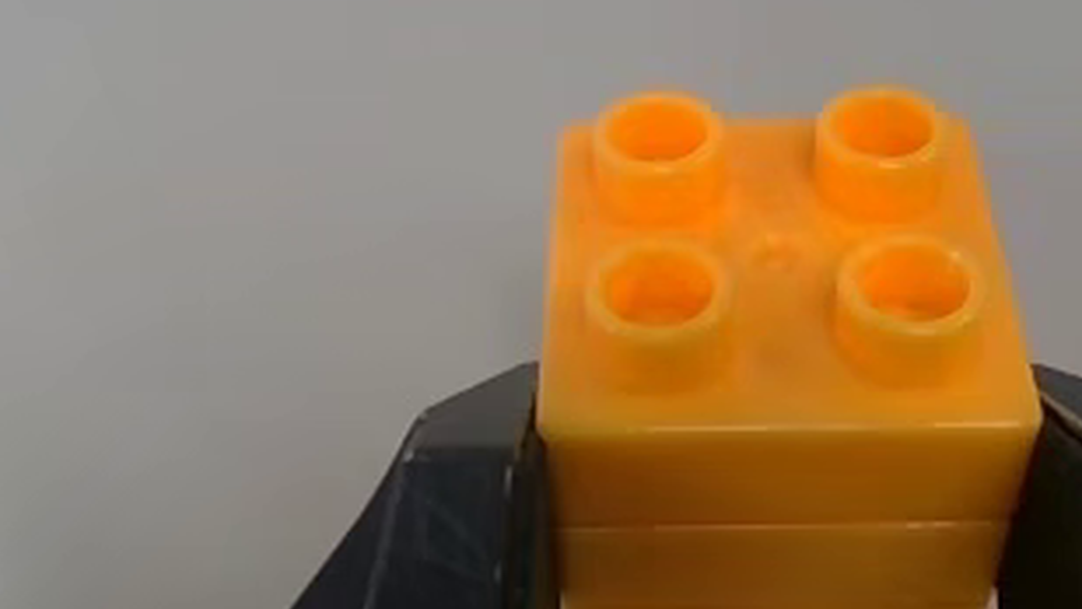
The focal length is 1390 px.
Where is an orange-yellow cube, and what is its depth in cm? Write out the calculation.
Position in the image: (779, 418)
Edges: (540, 414), (1037, 406)
Apparent size = sqrt((1037 - 540)^2 + (414 - 406)^2) = 497 px
Real size ≈ 2.9 cm
Distance = focal length * real size / apparent size = 1390 * 2.9 / 497 = 8.1 cm
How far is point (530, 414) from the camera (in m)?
0.09
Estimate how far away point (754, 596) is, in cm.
9.4
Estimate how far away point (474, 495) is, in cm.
7.5
